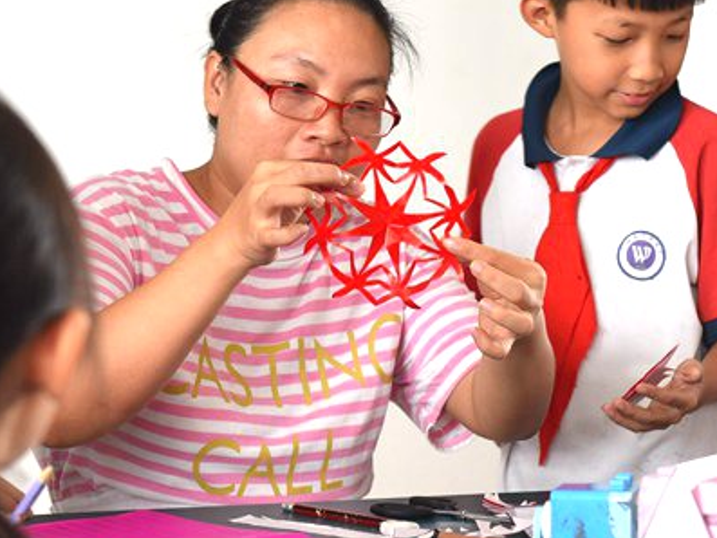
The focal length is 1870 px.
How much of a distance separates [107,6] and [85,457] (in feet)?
6.87

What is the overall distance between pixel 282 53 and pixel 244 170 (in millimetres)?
150

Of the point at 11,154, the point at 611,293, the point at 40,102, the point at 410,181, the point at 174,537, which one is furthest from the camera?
the point at 40,102

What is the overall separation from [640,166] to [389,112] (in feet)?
1.59

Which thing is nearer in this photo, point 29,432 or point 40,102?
point 29,432

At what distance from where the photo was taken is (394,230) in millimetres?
2192

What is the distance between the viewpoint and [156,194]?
228cm

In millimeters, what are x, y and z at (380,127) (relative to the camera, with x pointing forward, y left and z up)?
(2306, -27, 175)

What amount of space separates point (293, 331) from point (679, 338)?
61cm

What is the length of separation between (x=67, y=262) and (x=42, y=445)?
1.18 meters

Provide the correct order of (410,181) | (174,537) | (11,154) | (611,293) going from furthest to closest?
(611,293)
(410,181)
(174,537)
(11,154)

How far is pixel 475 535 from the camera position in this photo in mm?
1912

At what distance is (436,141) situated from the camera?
15.7ft

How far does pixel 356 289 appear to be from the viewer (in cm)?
232

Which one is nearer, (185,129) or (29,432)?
(29,432)

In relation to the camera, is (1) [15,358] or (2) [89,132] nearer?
(1) [15,358]

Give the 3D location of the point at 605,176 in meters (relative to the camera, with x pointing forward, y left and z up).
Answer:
(2.65, -0.35, 0.13)

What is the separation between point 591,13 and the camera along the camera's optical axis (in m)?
2.61

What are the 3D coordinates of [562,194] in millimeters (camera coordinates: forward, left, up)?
(2650, -291, 107)

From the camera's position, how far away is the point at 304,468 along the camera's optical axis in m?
2.25

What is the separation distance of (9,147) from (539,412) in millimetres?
1400

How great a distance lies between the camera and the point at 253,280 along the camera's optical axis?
229 centimetres

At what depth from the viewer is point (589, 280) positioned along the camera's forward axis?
2.63 meters
